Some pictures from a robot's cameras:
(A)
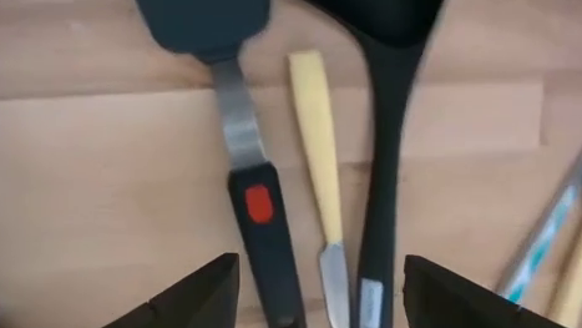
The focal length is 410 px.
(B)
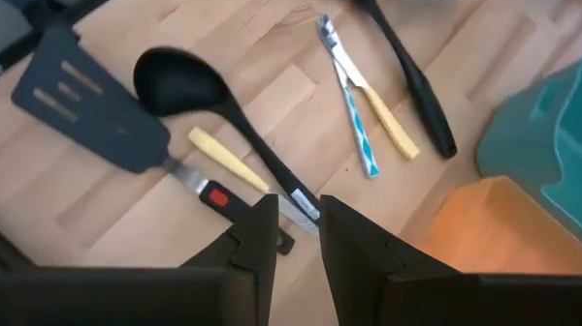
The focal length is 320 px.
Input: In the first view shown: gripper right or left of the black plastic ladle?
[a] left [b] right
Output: [a] left
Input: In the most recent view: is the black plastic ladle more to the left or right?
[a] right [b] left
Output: [b] left
